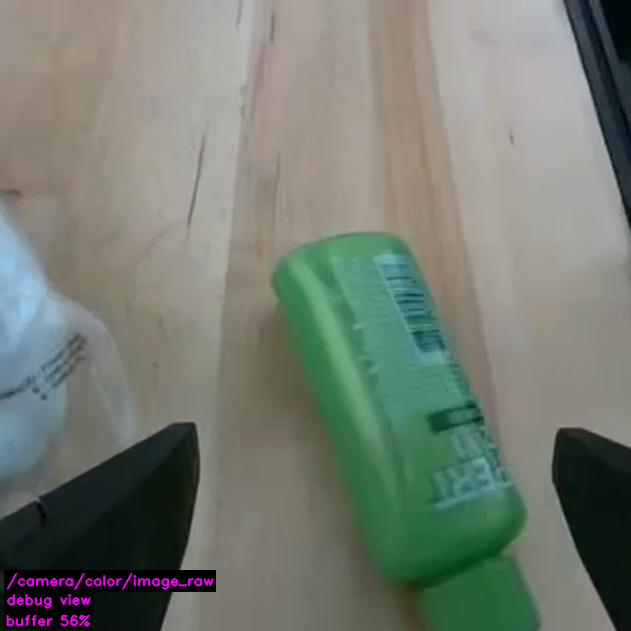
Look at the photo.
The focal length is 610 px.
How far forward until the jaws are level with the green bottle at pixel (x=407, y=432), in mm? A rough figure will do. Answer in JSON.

{"answer_mm": 18}

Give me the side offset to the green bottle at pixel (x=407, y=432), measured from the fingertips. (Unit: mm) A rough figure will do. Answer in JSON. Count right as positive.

{"right_mm": 8}

